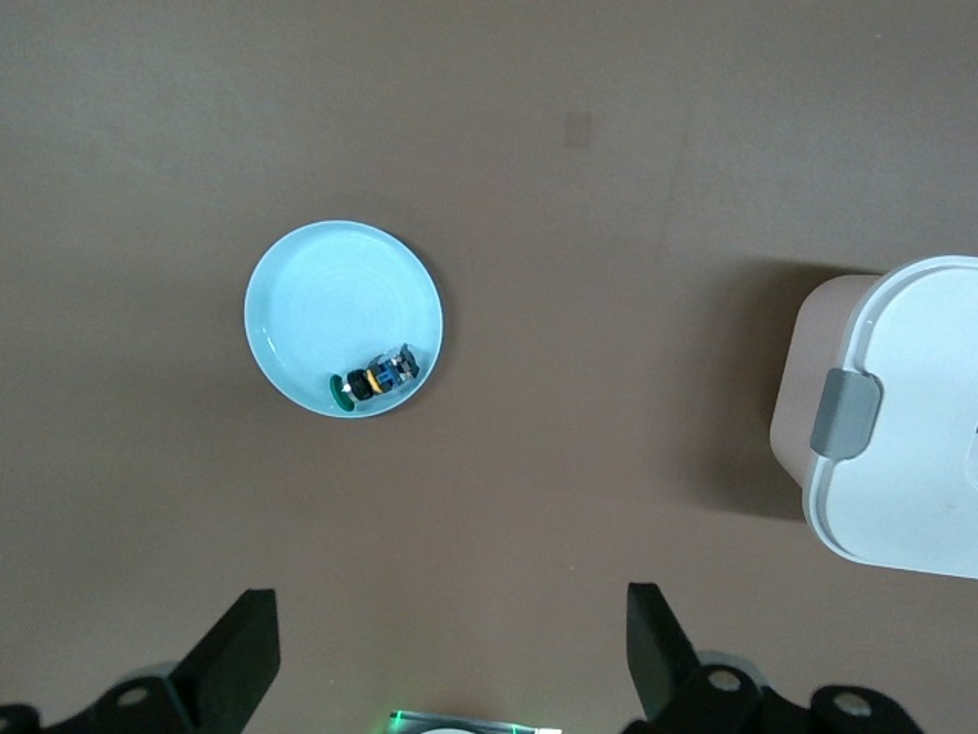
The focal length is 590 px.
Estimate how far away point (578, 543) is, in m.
0.619
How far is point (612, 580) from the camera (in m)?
0.628
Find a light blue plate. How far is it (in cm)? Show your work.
Pixel: (338, 294)
Edge pixels: (245, 318), (442, 318)
Size in the image = 442 - 245 = 197 px
Physical size ~ 18.7 cm
Distance from the camera = focal length * physical size / size in the image = 590 * 18.7 / 197 = 56.0 cm
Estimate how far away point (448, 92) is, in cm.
52.5
